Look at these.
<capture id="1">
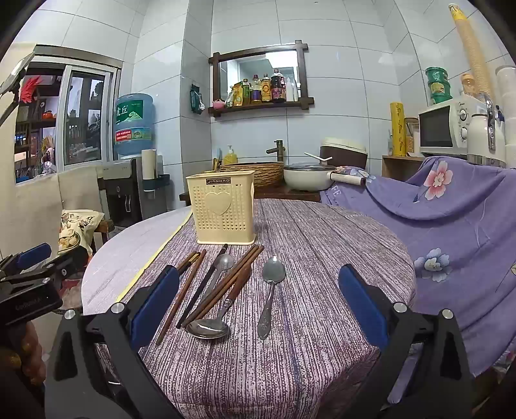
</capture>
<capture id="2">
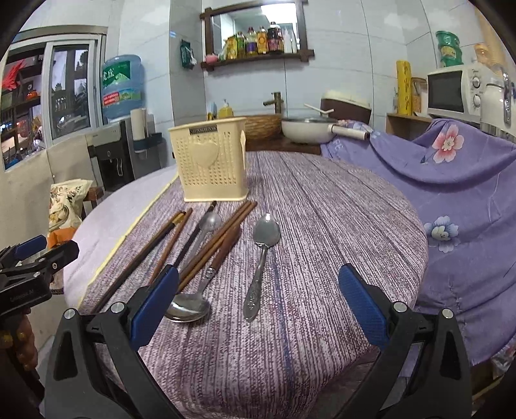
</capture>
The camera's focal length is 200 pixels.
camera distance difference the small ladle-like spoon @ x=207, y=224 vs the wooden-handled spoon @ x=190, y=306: 14.0 cm.
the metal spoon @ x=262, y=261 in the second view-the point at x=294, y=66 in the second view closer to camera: The metal spoon @ x=262, y=261 in the second view.
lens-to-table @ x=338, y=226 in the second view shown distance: 28.0 cm.
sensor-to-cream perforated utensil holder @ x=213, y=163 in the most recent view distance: 35.1 cm.
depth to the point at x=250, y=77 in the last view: 114.0 cm.
